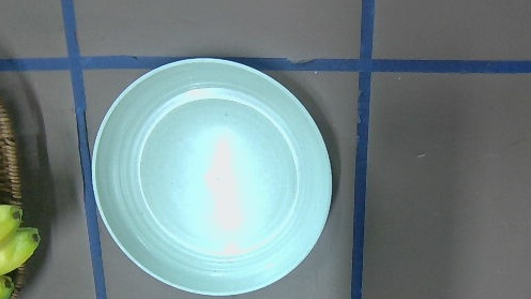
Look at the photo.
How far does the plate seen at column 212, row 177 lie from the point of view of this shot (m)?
approx. 0.430 metres

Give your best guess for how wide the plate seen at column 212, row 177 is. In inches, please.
approx. 7.7 inches

